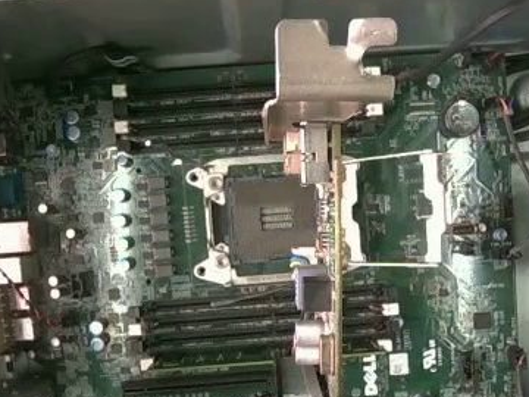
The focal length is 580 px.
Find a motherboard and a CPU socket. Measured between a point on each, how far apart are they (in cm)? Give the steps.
Motherboard: pixel (174, 233), depth ~ 34.5 cm
CPU socket: pixel (257, 210), depth ~ 34.4 cm
Difference across the image ~ 5.2 cm
Depth difference = 34.5 - 34.4 = 0.1 cm
Distance = sqrt(difference across the image**2 + depth difference**2) = sqrt(5.2**2 + 0.1**2) = 5.2 cm
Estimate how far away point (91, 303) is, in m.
0.348
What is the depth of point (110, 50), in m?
0.306
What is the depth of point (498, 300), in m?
0.353
